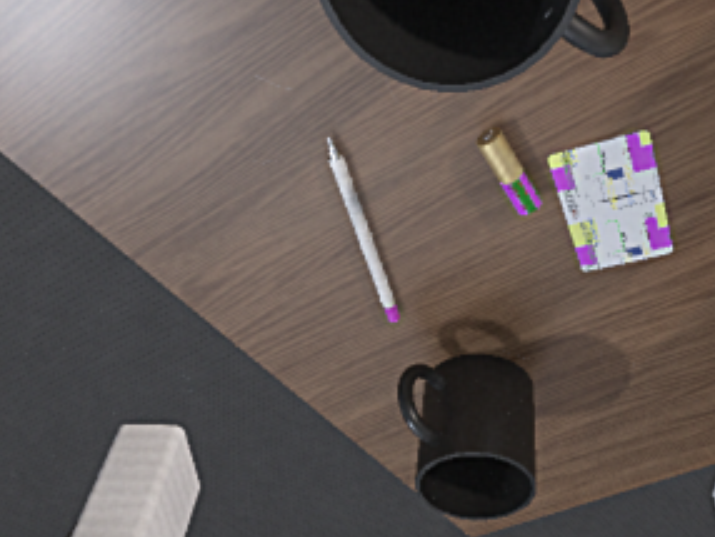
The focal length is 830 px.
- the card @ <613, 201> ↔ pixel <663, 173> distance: 3.1 cm.
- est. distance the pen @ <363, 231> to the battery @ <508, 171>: 9.5 cm.
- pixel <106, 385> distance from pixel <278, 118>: 183.1 cm.
